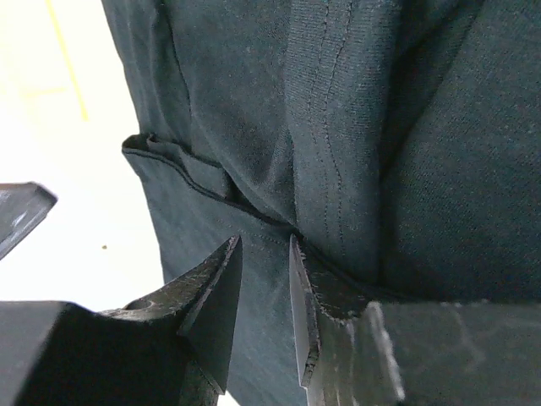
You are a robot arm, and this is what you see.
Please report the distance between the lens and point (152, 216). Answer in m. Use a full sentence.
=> The distance from the camera to point (152, 216) is 0.260 m.
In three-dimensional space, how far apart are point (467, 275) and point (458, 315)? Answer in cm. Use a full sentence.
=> The segment joining point (467, 275) and point (458, 315) has a length of 6.2 cm.
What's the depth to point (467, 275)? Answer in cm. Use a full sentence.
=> The depth of point (467, 275) is 8.6 cm.
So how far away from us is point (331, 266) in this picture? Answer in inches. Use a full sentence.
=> Point (331, 266) appears at a camera distance of 4.4 in.
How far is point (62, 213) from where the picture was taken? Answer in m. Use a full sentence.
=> Looking through the camera, point (62, 213) is about 0.640 m away.
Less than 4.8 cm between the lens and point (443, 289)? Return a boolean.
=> false
